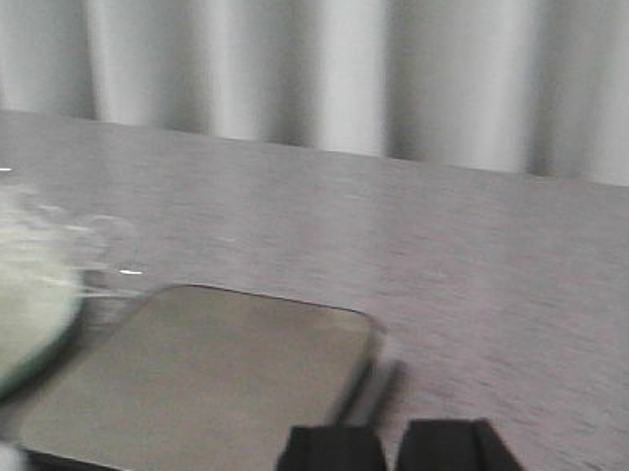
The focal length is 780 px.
Of point [126, 29] and point [433, 416], the shallower in depth is point [433, 416].
The vector from point [550, 7] to point [433, 416] has a length of forty-one centimetres.
Checking point [53, 365] against point [524, 182], the farther from the camera turns out to be point [524, 182].
In this image, the depth of point [349, 118] is roughly seventy-four centimetres.
The distance of point [126, 29] from point [524, 182] is about forty-one centimetres.
